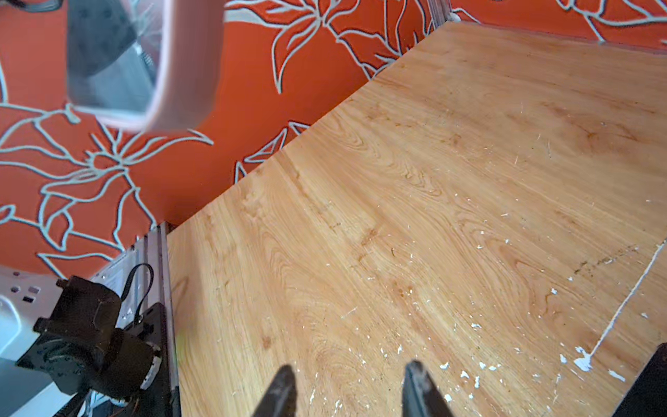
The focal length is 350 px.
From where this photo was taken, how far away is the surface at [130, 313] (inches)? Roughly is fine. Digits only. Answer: 23
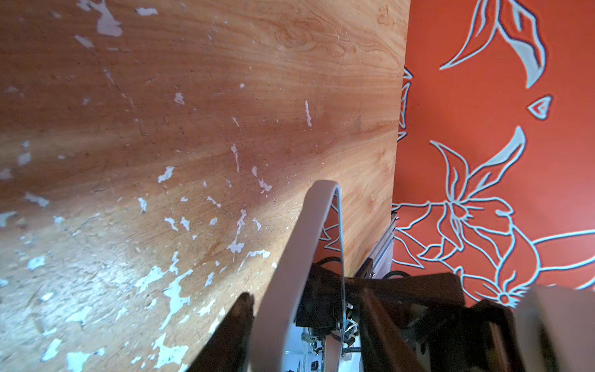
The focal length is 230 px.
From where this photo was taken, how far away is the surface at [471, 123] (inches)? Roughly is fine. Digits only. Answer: 20
